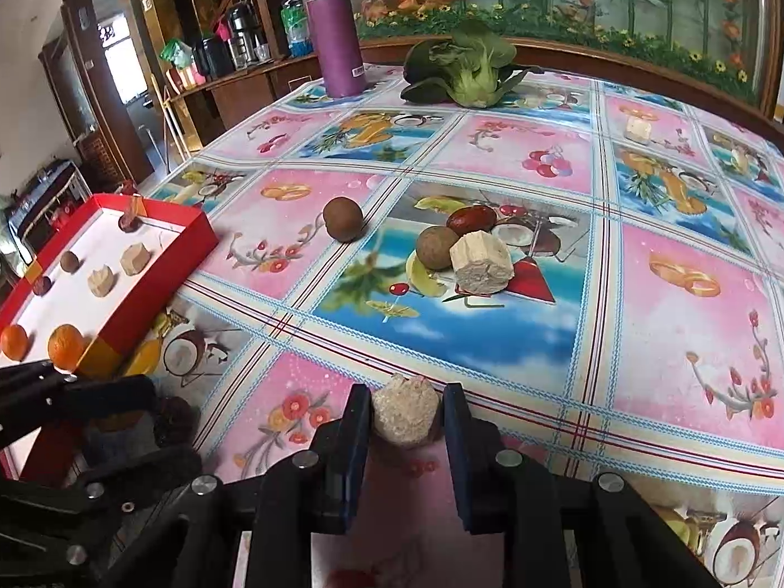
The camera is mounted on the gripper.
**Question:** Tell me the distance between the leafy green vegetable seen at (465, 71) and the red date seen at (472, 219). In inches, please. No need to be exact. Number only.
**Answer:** 9

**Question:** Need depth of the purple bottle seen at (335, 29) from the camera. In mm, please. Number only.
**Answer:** 348

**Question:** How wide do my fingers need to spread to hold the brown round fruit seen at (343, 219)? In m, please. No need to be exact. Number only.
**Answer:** 0.02

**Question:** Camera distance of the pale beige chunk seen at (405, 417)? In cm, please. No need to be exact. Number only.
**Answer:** 11

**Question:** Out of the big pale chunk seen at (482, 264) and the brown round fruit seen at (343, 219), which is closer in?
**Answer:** big pale chunk

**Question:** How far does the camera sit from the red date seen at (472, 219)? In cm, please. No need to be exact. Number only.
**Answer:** 18

